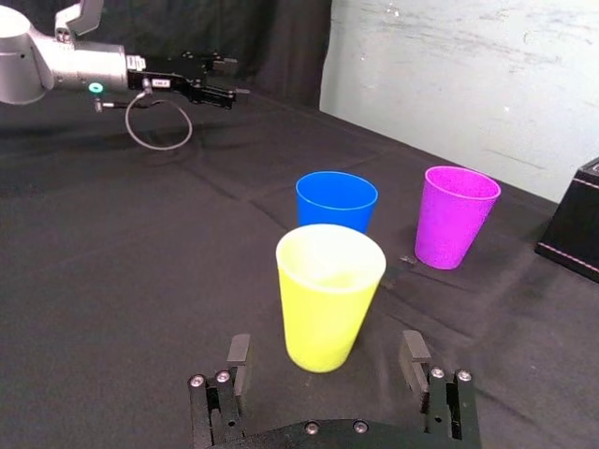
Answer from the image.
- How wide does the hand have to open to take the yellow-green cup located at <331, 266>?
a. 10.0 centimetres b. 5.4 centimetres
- b
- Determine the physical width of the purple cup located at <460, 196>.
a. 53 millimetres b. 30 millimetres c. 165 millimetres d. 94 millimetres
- a
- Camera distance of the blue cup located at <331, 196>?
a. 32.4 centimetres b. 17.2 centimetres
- a
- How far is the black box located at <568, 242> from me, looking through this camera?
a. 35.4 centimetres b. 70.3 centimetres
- a
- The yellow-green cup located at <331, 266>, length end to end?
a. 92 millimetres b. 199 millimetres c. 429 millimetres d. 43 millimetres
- a
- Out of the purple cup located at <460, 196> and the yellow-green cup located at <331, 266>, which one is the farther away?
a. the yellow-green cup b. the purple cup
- b
